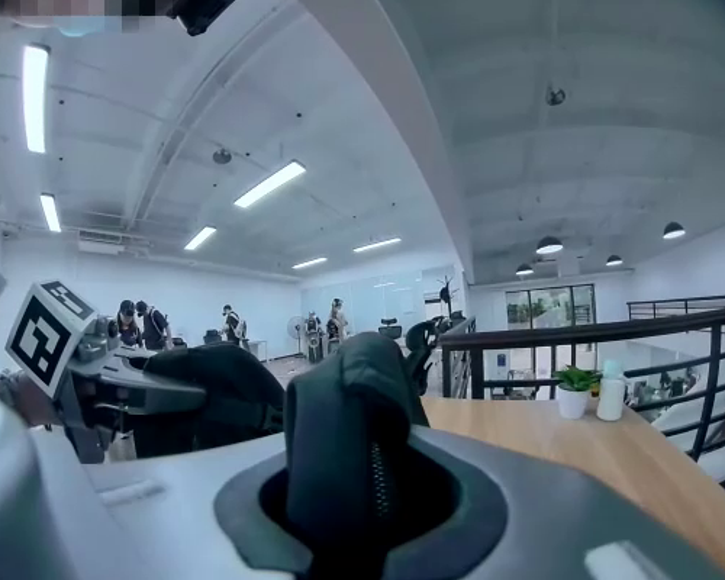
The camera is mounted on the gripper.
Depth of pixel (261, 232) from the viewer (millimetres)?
5505 mm
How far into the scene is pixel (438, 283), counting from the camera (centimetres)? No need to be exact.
553 cm
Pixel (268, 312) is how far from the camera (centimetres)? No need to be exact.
641 cm
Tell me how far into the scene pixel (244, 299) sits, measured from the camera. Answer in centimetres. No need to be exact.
594 cm
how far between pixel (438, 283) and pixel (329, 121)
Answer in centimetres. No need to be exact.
435 cm
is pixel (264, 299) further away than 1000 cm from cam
nope
